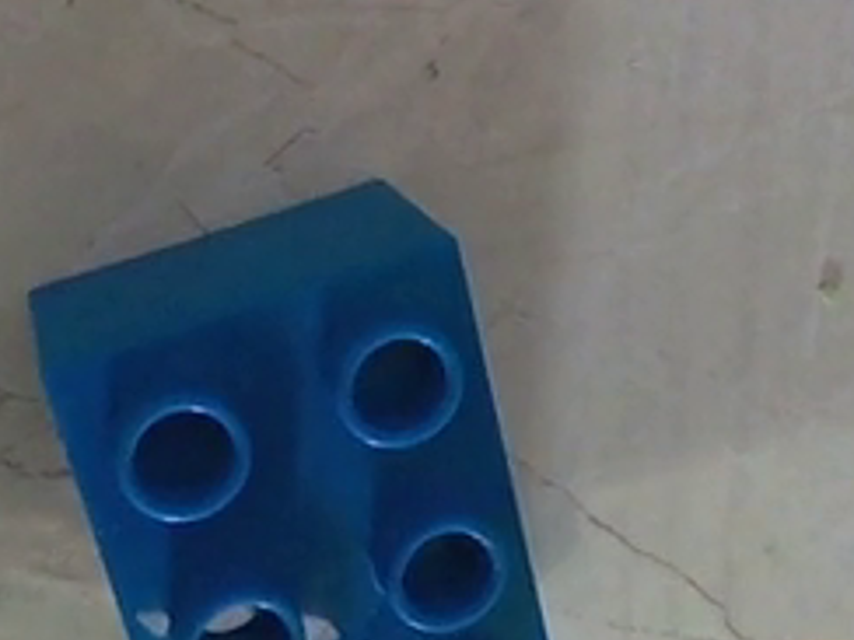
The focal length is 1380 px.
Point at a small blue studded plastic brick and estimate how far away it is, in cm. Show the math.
Position in the image: (267, 389)
Edge pixels: (118, 596), (508, 472)
Size in pixels = sqrt((508 - 118)^2 + (596 - 472)^2) = 409 px
Physical size ≈ 3.1 cm
Depth = focal length * physical size / size in pixels = 1380 * 3.1 / 409 = 10.5 cm
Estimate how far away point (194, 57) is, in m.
0.112
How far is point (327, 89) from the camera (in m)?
0.115
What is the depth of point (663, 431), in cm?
13.1
